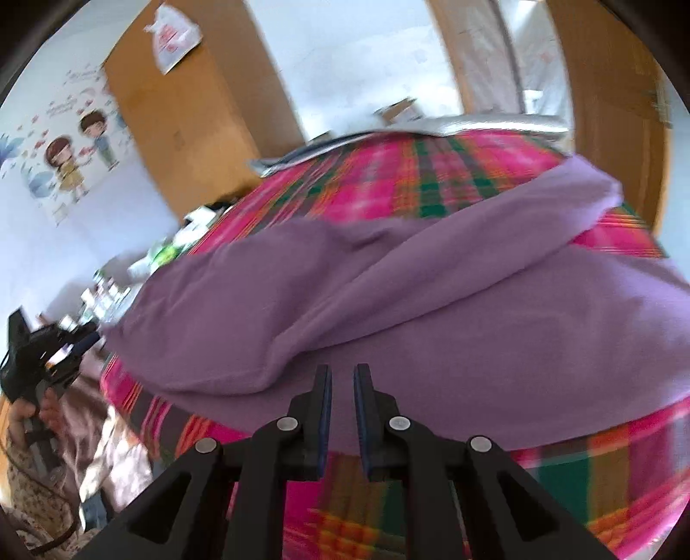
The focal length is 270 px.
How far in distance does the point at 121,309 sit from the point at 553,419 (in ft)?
4.067

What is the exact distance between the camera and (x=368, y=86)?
1110 millimetres

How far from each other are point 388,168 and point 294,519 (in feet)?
1.591

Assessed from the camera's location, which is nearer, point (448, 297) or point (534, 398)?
point (534, 398)

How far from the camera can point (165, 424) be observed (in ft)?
0.571

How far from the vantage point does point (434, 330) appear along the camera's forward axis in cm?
15.8

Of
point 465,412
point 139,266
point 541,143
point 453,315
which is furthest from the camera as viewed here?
point 139,266

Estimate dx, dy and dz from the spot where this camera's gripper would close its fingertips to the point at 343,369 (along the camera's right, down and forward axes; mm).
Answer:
(0, 5, 32)

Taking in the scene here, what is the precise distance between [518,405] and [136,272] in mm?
1497

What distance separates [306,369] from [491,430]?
0.119 m

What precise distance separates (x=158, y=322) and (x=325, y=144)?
0.660 meters

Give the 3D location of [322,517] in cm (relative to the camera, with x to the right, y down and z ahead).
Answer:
(-1.0, 10.6, 10.0)

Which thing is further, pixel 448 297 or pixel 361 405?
pixel 448 297

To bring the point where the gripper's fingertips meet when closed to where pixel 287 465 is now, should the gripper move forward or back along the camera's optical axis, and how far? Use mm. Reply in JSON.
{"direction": "back", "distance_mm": 65}

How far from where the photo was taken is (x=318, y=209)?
371 mm

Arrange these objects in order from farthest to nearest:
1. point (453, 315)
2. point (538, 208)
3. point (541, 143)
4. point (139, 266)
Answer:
point (139, 266) > point (541, 143) > point (538, 208) > point (453, 315)

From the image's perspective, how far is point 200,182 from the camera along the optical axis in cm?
119.1

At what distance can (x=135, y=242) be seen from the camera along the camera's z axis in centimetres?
120.2

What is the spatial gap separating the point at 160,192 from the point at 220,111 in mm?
775

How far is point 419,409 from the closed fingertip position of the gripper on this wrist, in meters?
0.044

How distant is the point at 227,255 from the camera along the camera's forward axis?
0.927 ft

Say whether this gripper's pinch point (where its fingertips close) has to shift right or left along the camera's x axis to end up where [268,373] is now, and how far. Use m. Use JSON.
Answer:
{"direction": "left", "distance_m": 0.051}

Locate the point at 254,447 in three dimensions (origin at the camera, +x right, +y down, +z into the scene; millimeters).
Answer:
(-25, 41, 65)

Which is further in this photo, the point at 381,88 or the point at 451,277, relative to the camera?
the point at 381,88

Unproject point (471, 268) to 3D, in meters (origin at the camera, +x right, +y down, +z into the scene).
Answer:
(0.091, -0.024, 0.171)

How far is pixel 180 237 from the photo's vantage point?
0.886m

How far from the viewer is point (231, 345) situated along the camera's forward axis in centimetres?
20.2
